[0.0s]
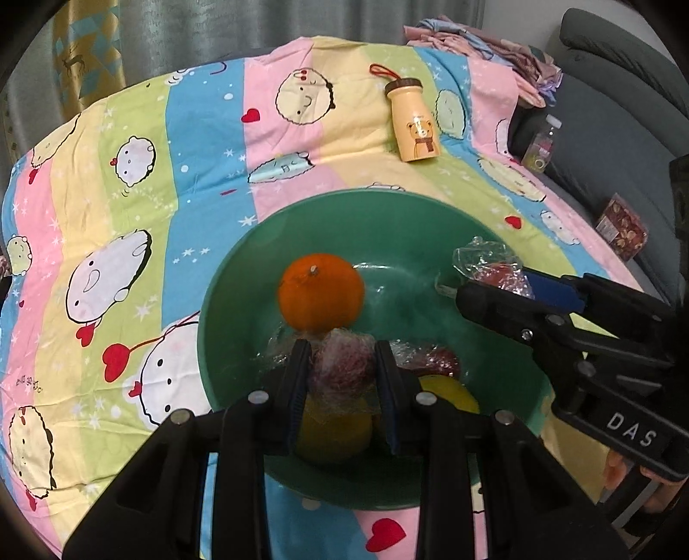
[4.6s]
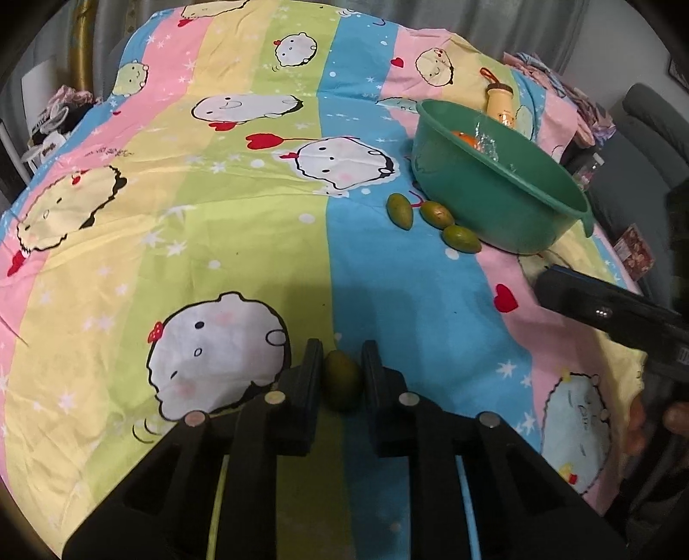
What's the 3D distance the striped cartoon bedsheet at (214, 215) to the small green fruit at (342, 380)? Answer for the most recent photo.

139 millimeters

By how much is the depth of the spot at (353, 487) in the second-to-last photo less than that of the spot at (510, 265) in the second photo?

102 millimeters

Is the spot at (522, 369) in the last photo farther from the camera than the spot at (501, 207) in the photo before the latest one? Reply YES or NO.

NO

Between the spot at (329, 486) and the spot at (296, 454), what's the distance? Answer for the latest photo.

40 millimeters

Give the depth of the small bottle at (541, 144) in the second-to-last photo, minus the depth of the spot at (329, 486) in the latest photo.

347 millimeters

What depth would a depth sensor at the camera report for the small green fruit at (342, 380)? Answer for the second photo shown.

106 millimeters

